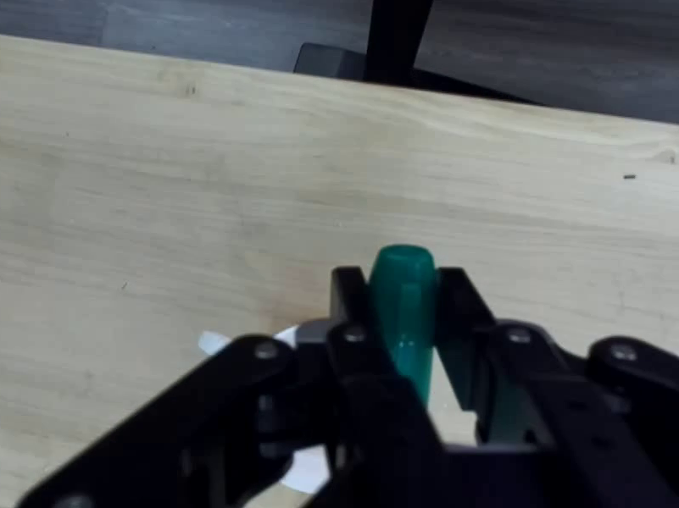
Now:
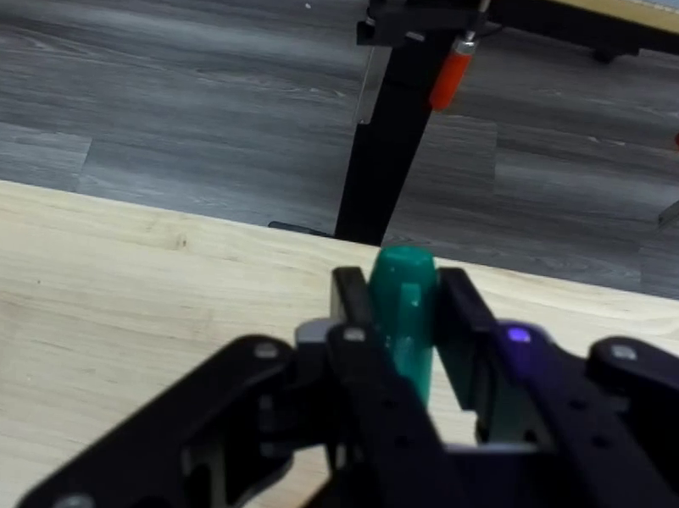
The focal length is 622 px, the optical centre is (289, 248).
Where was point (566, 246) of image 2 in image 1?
[617, 52]
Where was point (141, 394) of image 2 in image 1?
[167, 229]
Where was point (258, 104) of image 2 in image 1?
out of view
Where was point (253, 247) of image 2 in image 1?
[258, 91]
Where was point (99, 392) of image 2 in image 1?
[131, 229]
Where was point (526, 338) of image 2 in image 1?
on the gripper
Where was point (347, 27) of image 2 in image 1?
out of view
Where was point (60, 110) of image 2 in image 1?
out of view
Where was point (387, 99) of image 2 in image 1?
out of view
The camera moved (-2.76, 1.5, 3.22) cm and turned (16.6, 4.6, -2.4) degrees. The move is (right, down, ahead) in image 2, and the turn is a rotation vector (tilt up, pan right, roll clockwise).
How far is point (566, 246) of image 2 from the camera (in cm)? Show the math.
Match in image 1: (617, 52)
Lens distortion: small
With the camera's turn undone = (617, 52) rotated by (-16.6, -4.6, 2.4) degrees = (547, 254)
Parallax in x = 547 - 566 = -19 px
Pixels from centre = 547 - 289 = 258 px
Depth = (focal length × move right - pixels from centre × move ahead) / parallax = (622 × (-2.76) - 258 × 3.22) / (-19) = (-1716.72 - 830.76) / (-19) = -2547.48 / (-19) = 134.1 cm
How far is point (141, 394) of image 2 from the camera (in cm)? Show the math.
Match in image 1: (167, 229)
Lens distortion: small
With the camera's turn undone = (167, 229) rotated by (-16.6, -4.6, 2.4) degrees = (106, 408)
Parallax in x = 106 - 141 = -35 px
Pixels from centre = 106 - 289 = -183 px
Depth = (focal length × move right - pixels from centre × move ahead) / parallax = (622 × (-2.76) - (-183) × 3.22) / (-35) = (-1716.72 - (-589.26)) / (-35) = -1127.46 / (-35) = 32.2 cm
